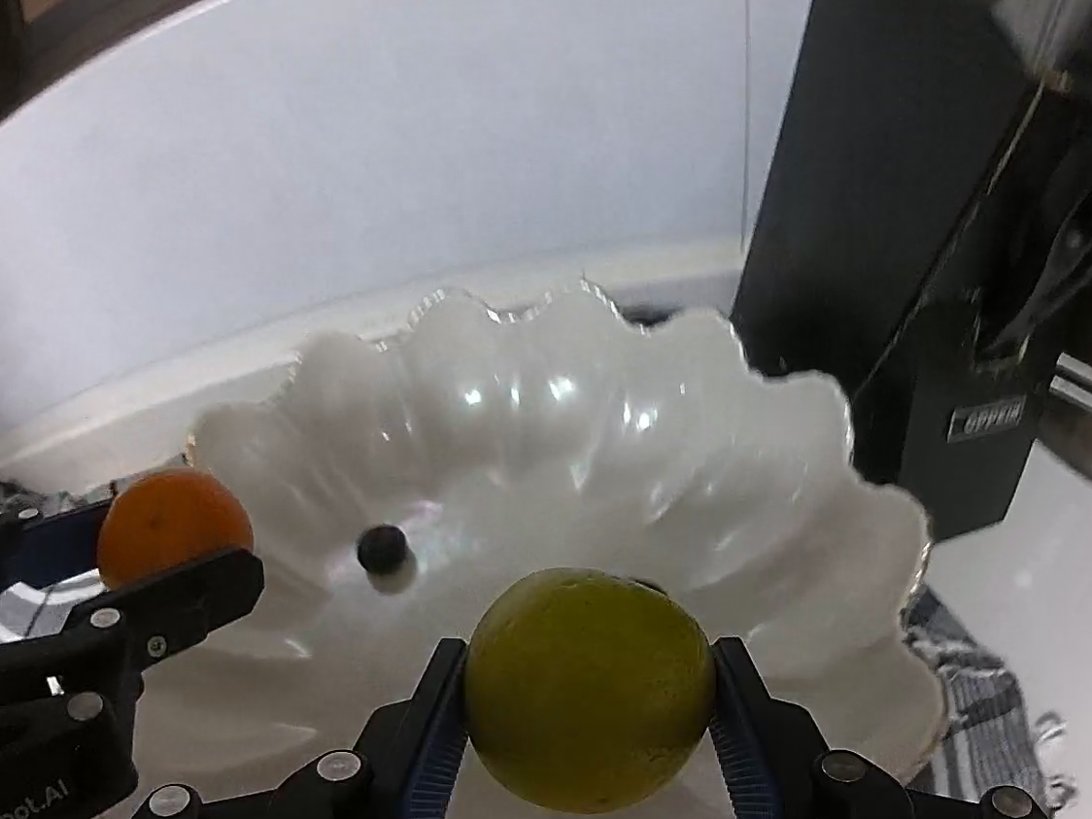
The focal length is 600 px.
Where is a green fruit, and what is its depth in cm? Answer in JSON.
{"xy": [589, 692], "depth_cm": 9.4}
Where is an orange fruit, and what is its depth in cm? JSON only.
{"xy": [173, 516], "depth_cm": 12.4}
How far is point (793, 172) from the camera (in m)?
0.205
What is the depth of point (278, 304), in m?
0.287
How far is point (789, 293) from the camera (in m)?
0.235
